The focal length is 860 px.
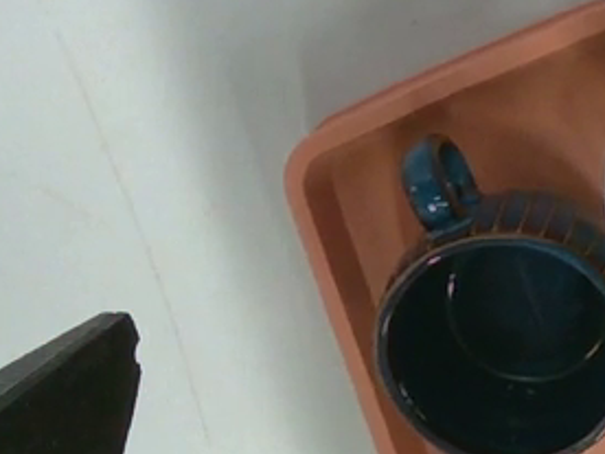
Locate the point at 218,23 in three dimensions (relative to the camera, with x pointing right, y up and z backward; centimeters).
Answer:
(-3.2, 8.0, -34.1)

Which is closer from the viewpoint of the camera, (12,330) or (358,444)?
(358,444)

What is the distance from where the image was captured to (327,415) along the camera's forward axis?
0.363m

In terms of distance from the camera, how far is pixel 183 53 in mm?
349

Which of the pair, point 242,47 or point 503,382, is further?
point 242,47

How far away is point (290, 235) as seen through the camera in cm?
35.0

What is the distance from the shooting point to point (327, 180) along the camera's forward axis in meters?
0.319

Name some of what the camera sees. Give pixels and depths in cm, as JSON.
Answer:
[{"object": "dark blue mug", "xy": [507, 349], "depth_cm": 30.1}]

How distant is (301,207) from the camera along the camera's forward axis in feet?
0.999

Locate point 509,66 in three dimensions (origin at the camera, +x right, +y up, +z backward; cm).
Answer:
(6.7, 5.2, -27.2)

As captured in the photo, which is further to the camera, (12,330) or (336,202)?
(12,330)

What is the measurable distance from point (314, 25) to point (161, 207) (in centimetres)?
10.2

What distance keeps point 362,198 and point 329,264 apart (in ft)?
0.101

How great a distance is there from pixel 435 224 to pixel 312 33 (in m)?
0.107

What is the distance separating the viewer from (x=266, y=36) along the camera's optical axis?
0.335 meters

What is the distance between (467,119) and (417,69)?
1.16 inches

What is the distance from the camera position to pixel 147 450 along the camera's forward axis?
400 mm

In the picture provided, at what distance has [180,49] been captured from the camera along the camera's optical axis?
34.9 cm
